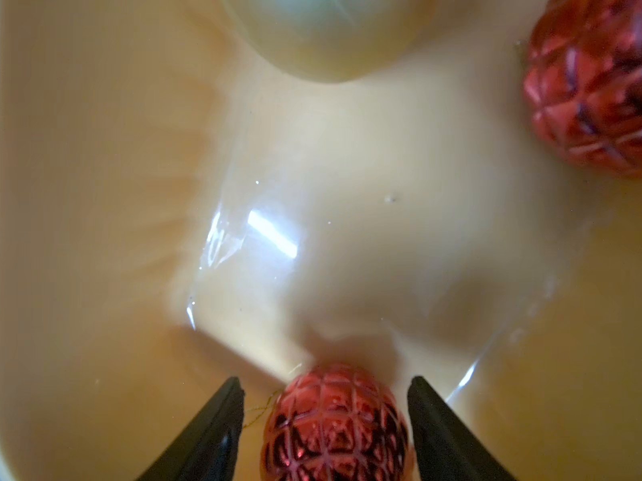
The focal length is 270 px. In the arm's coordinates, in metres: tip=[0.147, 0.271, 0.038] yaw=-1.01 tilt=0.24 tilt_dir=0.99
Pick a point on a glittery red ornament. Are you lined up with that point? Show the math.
Glittery red ornament: pixel (335, 431)
Going straight down, the gripper lands at: (326, 393)
Error right in the picture: about 0.004 m
Error up in the picture: about -0.005 m
Picture right, in the arm's axes = (cos(yaw), sin(yaw)) = (cos(-1.01), sin(-1.01)) = (0.532, -0.847)
Picture up, in the arm's axes = (-sin(yaw), cos(yaw)) = (0.847, 0.532)
Move = error right * picture right + error up * picture up = 0.004 * (0.532, -0.847) + (-0.005) * (0.847, 0.532) = (-0.002, -0.006) m
New position = tip + move = (0.147, 0.271) + (-0.002, -0.006) = (0.145, 0.265) m
Length of the move = sqrt((-0.002)^2 + (-0.006)^2) = 0.006 m
Lined up (within 0.02 m)? 0.006 < 0.02, so yes
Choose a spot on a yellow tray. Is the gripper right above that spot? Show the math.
Yellow tray: pixel (515, 276)
Going straight down, the gripper lands at: (326, 393)
Error right in the picture: about 0.070 m
Error up in the picture: about 0.034 m
Picture right, in the arm's axes = (cos(yaw), sin(yaw)) = (cos(-1.01), sin(-1.01)) = (0.532, -0.847)
Picture up, in the arm's axes = (-sin(yaw), cos(yaw)) = (0.847, 0.532)
Move = error right * picture right + error up * picture up = 0.070 * (0.532, -0.847) + 0.034 * (0.847, 0.532) = (0.066, -0.041) m
New position = tip + move = (0.147, 0.271) + (0.066, -0.041) = (0.213, 0.230) m
Length of the move = sqrt(0.066^2 + (-0.041)^2) = 0.078 m
Lined up (within 0.02 m)? 0.078 >= 0.02, so no
